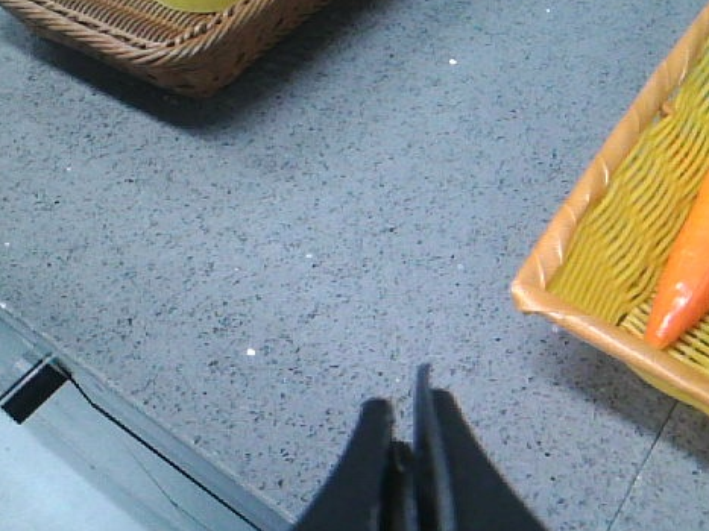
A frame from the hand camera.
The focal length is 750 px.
which of the point at (471, 340) and the point at (14, 160) does the camera see from farther away
the point at (14, 160)
Now find how far the point at (471, 340) is from the yellow basket located at (598, 228). Round it.
0.08 meters
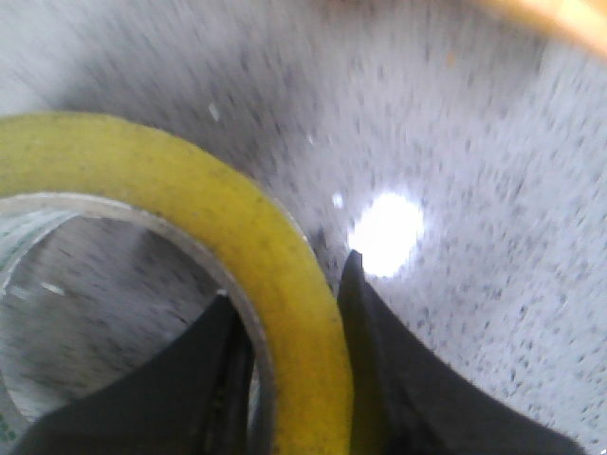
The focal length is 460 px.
which of the point at (276, 94) and the point at (305, 270) does the camera see from farther away
the point at (276, 94)
Now find how far the point at (377, 240) is from the yellow tape located at (285, 284). Round it.
0.07 meters
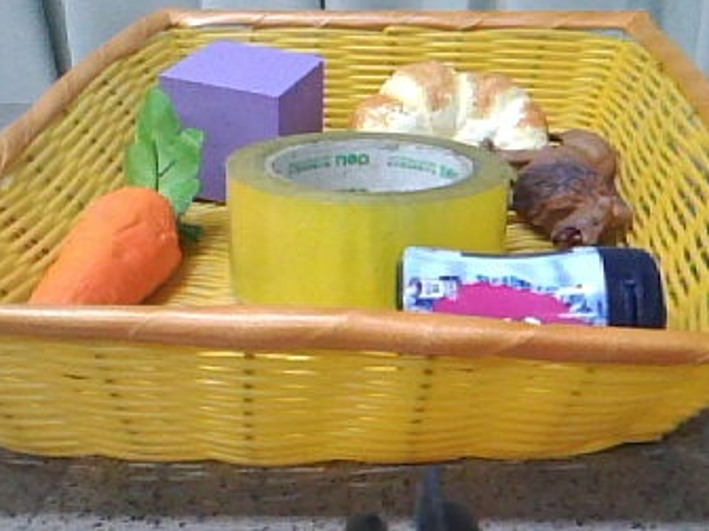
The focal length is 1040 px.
which of the point at (224, 224) and the small bottle located at (537, 287) does the camera see from farther away
the point at (224, 224)
Now find how far the small bottle located at (537, 287) is from the point at (224, 224). Round it.
0.22 meters
